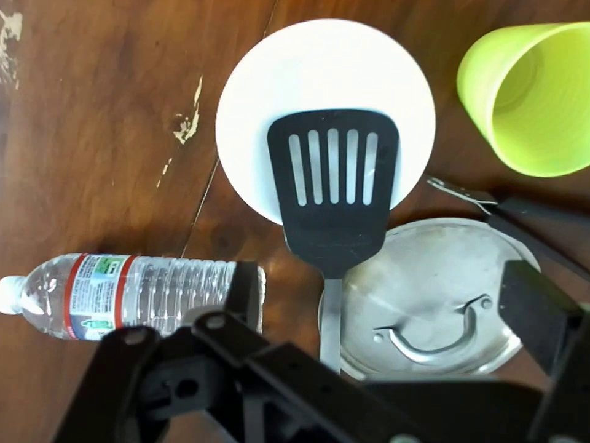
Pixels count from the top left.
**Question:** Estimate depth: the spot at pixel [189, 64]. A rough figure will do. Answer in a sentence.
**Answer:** Along the camera's viewing axis, the spot at pixel [189, 64] is 12 in out.

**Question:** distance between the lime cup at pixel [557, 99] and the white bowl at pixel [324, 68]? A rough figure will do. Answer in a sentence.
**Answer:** As the crow flies, the lime cup at pixel [557, 99] to the white bowl at pixel [324, 68] is 5 in.

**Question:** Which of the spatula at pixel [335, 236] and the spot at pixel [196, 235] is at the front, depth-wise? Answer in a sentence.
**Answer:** Of the spatula at pixel [335, 236] and the spot at pixel [196, 235], the shallower in depth is the spatula at pixel [335, 236].

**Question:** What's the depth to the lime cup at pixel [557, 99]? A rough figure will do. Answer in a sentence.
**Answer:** The distance from the camera to the lime cup at pixel [557, 99] comes out to 10 in.

